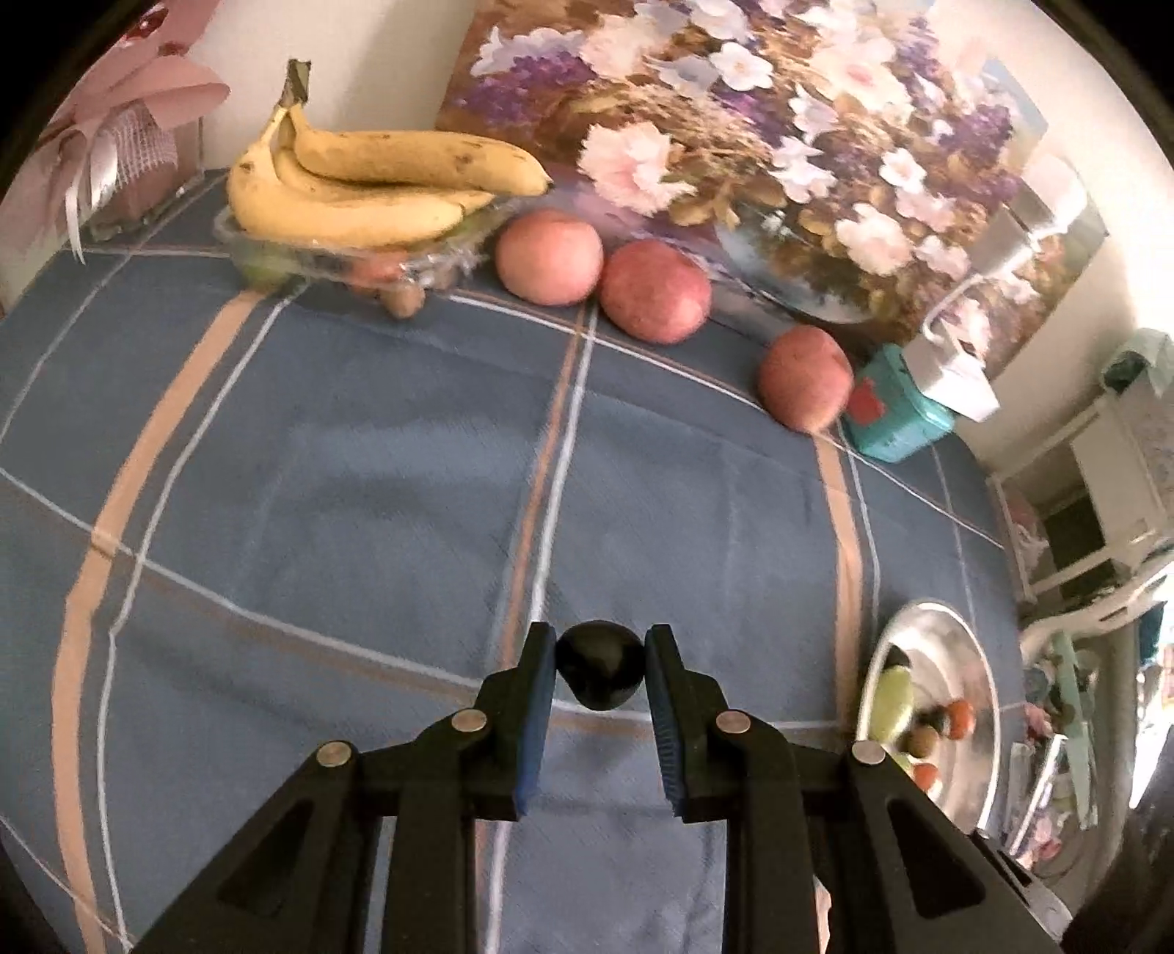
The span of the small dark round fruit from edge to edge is 24 millimeters.
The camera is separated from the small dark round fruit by 114 millimeters.
